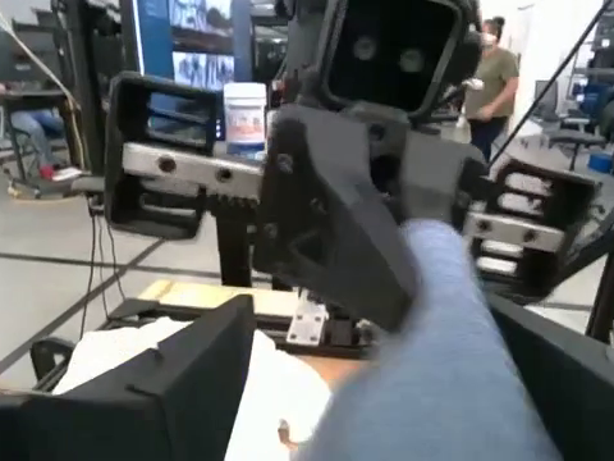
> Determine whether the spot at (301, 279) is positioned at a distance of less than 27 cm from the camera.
Yes.
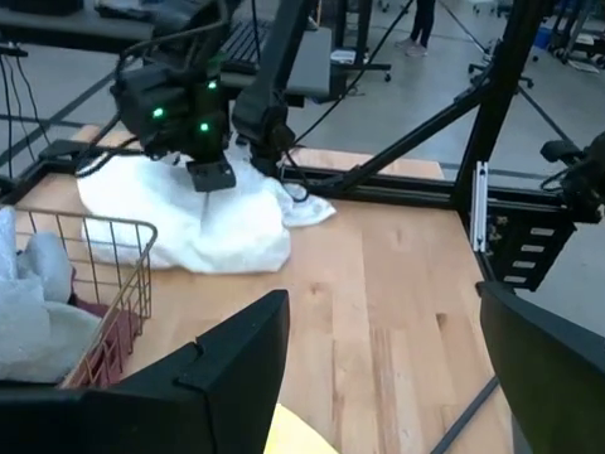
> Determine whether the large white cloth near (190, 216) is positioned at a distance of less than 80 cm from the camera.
Yes.
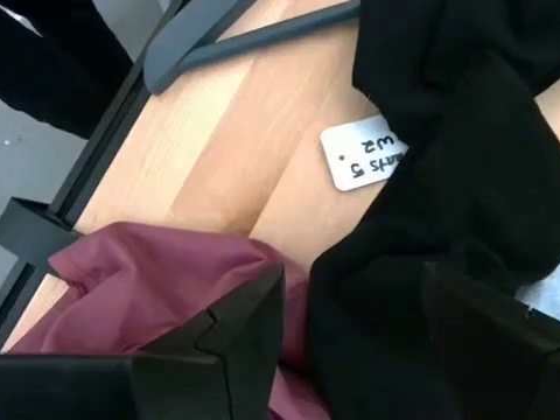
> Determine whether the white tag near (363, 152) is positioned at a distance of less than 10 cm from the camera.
No.
